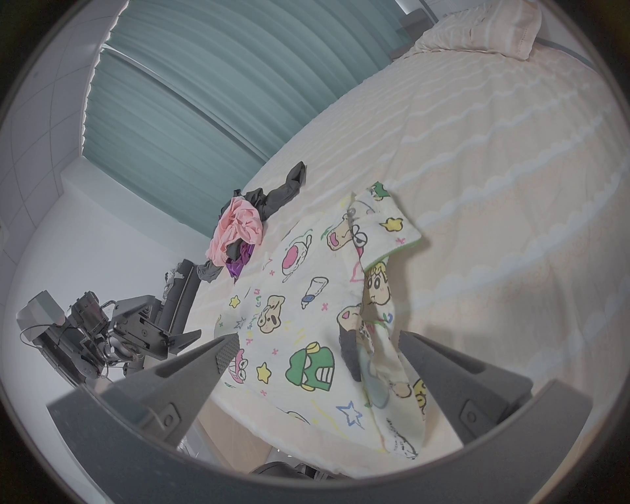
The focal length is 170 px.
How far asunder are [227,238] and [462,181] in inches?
20.84

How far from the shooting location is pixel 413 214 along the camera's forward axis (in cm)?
16.7

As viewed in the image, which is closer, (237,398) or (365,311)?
(365,311)

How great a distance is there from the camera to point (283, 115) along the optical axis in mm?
1154

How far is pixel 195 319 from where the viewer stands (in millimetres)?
602

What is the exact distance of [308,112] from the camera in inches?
44.88

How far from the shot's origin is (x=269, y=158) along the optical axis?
145.5cm

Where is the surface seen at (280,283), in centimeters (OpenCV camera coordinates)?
(-4.2, 3.8, 20.4)

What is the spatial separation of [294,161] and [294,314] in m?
0.641

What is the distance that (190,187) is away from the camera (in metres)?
1.643

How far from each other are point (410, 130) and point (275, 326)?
1.179 feet

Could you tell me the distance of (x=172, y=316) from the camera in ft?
5.120

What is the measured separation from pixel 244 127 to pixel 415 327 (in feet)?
5.684

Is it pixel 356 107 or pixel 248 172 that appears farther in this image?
pixel 248 172

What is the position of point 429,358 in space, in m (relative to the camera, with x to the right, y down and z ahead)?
(0.050, 0.046, 0.058)

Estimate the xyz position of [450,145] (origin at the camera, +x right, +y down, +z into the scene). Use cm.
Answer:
(17.7, -14.0, 16.1)

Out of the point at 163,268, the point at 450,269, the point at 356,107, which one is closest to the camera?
the point at 450,269

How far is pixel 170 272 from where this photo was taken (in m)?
1.874

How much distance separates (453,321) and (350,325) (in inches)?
3.07

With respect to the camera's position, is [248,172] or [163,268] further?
[163,268]

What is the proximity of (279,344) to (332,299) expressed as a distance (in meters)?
0.075

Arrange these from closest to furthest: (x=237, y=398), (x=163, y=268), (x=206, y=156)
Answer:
(x=237, y=398), (x=206, y=156), (x=163, y=268)

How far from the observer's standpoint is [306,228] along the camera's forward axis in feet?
0.693
